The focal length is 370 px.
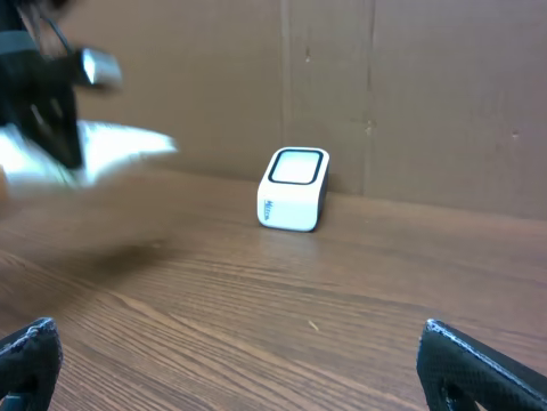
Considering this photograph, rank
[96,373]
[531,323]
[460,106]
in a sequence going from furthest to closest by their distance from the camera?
1. [460,106]
2. [531,323]
3. [96,373]

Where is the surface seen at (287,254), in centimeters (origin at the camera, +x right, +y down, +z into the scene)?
(1.7, 6.3, 48.8)

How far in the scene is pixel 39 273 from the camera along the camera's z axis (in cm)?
45.8

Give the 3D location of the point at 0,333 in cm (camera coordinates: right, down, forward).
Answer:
(-28.6, 13.5, 35.9)

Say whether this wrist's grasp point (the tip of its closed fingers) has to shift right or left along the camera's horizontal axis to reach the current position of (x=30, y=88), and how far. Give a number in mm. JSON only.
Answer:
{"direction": "left", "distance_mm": 192}

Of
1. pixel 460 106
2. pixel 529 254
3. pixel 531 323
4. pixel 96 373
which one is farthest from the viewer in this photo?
pixel 460 106

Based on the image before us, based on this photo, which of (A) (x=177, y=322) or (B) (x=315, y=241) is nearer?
(A) (x=177, y=322)

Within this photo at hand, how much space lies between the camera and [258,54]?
637 mm

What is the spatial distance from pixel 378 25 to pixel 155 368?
52.6 cm

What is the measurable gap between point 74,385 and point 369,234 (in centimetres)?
39.4

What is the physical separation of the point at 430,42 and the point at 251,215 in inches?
13.87

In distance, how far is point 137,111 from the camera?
824 mm

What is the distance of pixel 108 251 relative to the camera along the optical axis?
0.502 meters

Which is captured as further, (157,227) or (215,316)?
(157,227)

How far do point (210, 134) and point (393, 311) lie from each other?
1.678ft

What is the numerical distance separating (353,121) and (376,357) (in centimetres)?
39.0

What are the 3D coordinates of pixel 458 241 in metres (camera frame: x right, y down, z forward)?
(0.239, 0.047, 0.504)

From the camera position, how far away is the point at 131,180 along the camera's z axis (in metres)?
0.768

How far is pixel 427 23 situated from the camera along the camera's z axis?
518 millimetres

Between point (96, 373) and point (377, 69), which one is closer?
point (96, 373)

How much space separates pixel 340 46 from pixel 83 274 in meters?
0.494

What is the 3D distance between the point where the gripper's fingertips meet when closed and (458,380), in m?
0.050

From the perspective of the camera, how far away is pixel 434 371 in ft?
0.300

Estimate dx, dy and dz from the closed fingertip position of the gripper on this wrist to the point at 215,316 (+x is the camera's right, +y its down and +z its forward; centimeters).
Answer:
(-5.1, 8.1, 28.5)

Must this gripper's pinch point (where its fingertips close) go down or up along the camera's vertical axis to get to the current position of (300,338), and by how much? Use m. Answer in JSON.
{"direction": "down", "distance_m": 0.091}

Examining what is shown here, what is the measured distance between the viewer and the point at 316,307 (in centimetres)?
39.1

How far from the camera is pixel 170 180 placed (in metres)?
0.758
